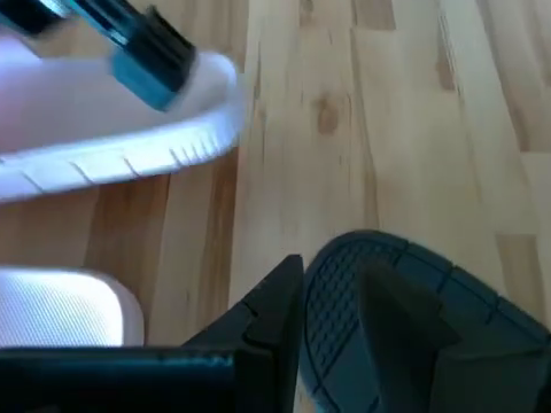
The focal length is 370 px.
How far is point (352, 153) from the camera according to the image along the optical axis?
0.895 feet

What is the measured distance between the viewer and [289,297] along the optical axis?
7.6cm

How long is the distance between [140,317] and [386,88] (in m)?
0.246

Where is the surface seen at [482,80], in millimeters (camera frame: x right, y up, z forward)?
(180, 109, 310)

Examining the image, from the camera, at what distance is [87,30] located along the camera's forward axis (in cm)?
30.5

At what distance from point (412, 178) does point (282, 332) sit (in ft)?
0.760

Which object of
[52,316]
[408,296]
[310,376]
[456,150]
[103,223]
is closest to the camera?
[408,296]

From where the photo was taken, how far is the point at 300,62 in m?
0.305

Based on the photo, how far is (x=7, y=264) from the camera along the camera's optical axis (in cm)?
22.8

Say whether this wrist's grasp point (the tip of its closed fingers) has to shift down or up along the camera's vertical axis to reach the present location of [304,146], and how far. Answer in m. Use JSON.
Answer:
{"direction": "up", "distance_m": 0.064}

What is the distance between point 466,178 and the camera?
0.884ft

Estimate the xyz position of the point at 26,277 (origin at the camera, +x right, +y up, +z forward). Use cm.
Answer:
(-13.1, -3.7, 20.4)

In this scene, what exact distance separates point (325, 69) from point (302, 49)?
1.07 inches

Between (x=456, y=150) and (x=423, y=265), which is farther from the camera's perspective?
(x=456, y=150)

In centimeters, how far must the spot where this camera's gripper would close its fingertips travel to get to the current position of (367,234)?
10.6

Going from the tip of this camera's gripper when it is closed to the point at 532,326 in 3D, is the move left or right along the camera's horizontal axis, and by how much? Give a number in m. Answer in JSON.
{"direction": "right", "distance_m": 0.101}

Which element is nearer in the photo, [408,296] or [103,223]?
[408,296]

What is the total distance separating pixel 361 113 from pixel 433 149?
63mm

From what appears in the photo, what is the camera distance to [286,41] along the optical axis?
31.4 cm

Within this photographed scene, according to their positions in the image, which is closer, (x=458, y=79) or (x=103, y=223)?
(x=103, y=223)

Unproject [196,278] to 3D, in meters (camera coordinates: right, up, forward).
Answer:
(-0.047, -0.044, 0.230)

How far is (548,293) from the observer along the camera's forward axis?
23.7 cm

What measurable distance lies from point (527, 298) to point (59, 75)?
1.129 ft

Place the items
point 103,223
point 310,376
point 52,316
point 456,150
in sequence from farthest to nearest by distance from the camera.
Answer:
point 456,150 → point 103,223 → point 52,316 → point 310,376

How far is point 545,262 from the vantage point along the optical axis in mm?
246

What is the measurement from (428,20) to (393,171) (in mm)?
173

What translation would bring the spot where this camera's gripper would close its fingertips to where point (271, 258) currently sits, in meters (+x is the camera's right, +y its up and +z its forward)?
(-0.020, -0.013, 0.129)
